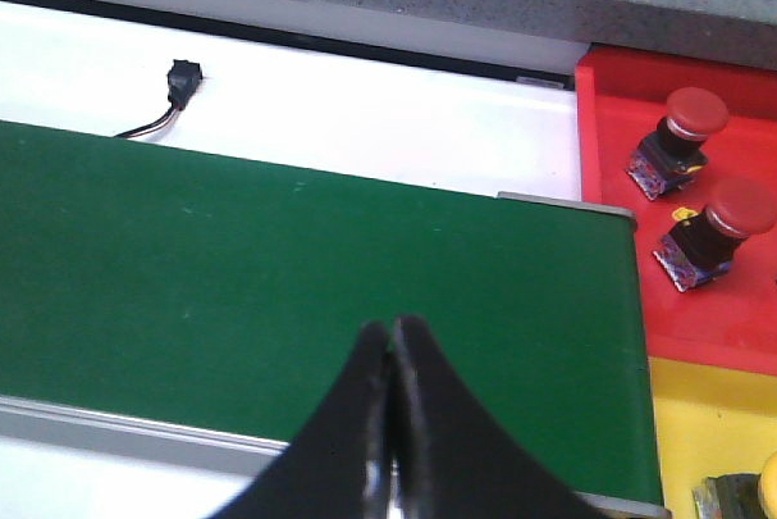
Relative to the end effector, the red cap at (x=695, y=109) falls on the right.
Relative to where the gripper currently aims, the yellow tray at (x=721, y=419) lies eighteen centimetres to the right and seventeen centimetres down.
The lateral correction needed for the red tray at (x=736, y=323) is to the right.
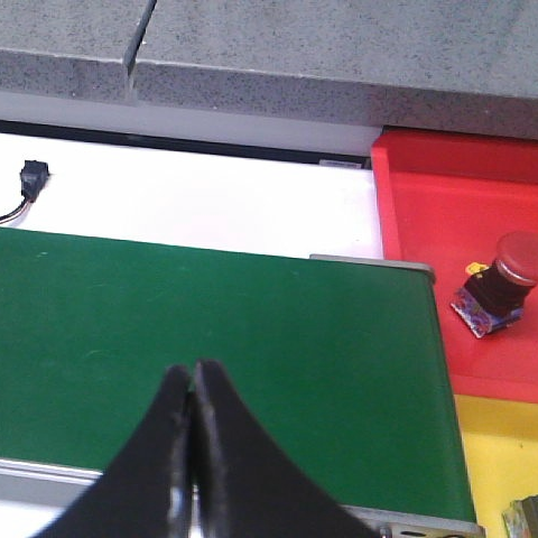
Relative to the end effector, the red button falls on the right.
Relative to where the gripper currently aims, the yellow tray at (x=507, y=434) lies twenty centimetres to the right and sixteen centimetres down.
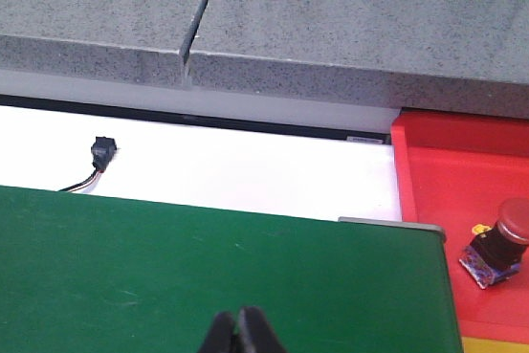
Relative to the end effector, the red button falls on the right.
